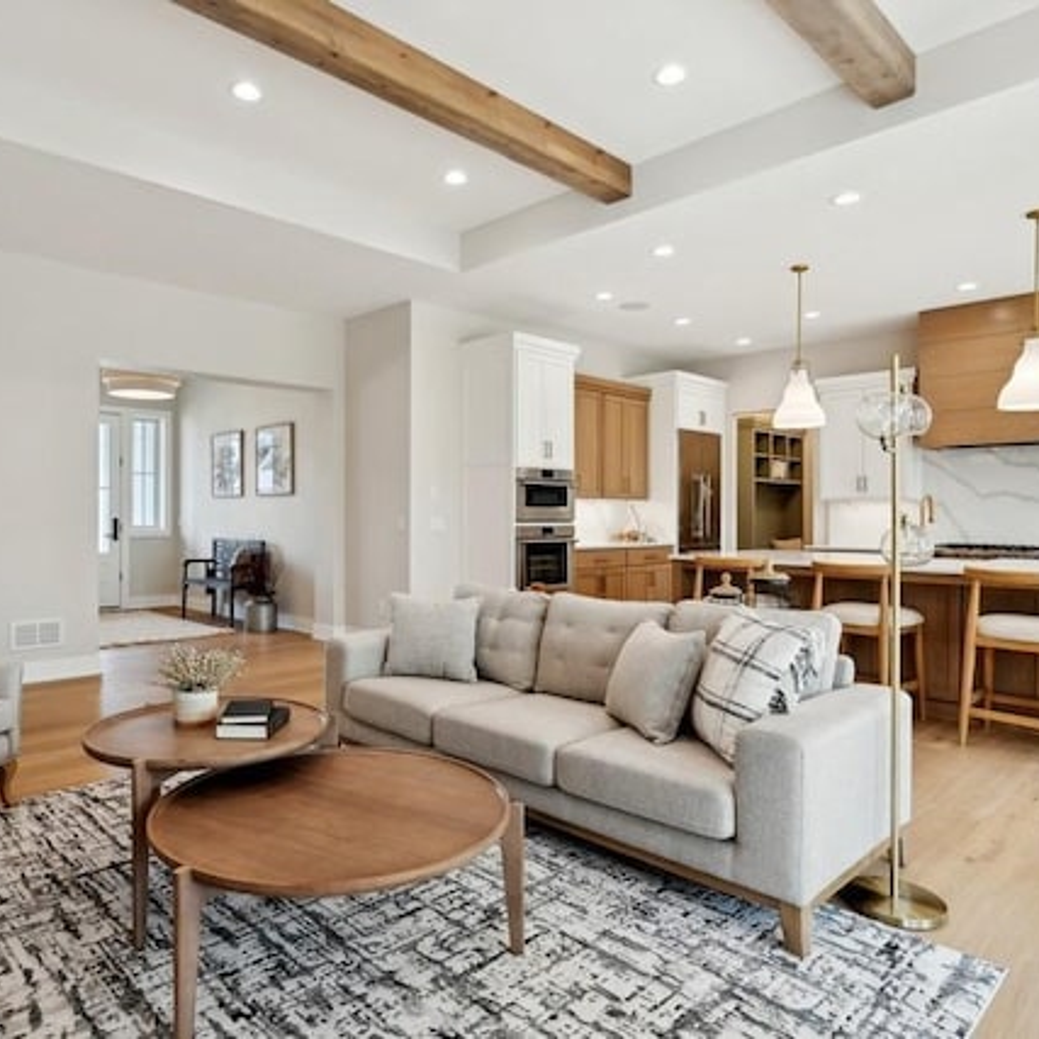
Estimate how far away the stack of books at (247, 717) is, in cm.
254.3
